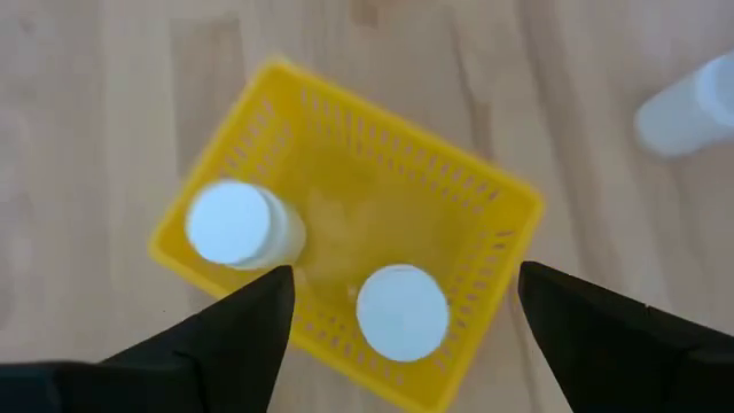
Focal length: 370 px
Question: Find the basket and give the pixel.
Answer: x=482, y=188

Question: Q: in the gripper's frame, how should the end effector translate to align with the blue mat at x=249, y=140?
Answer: The camera can't see the blue mat from here.

